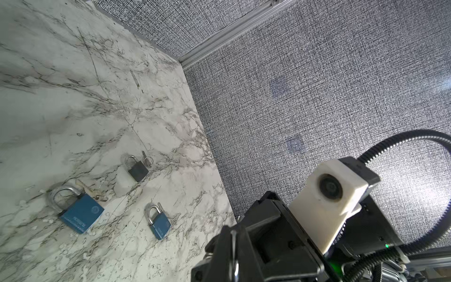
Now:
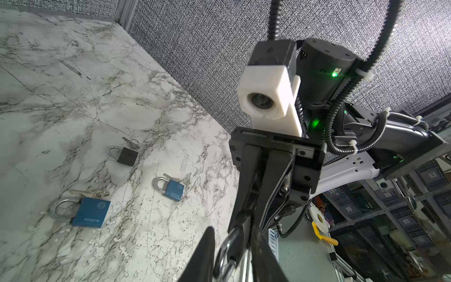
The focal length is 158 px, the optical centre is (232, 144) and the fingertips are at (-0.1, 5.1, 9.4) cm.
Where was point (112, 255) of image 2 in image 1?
[72, 273]
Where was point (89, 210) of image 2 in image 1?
[83, 210]
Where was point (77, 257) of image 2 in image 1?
[40, 259]
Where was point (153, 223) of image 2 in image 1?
[126, 254]
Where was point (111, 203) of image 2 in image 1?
[103, 211]
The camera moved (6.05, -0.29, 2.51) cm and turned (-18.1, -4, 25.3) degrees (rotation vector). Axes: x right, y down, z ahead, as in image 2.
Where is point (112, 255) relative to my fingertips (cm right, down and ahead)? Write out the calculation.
Same point in image 1: (72, 273)
Lens distortion: small, but non-square pixels can throw off triangulation
Depth by eye: about 23.3 cm
Right of the camera: about -17.7 cm
Down from the camera: about 15.3 cm
From the fingertips = (right, down, depth) - fingertips = (-17.7, 15.3, 23.3) - (-0.1, 5.1, 9.4) = (-17.6, 10.2, 13.9) cm
Between the fingers? no
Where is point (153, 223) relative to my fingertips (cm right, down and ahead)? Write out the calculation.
Same point in image 1: (126, 254)
Lens distortion: small, but non-square pixels can throw off triangulation
Depth by eye: about 29.2 cm
Right of the camera: about -14.6 cm
Down from the camera: about 13.7 cm
From the fingertips = (right, down, depth) - fingertips = (-14.6, 13.7, 29.2) - (-0.1, 5.1, 9.4) = (-14.5, 8.6, 19.8) cm
Between the fingers? no
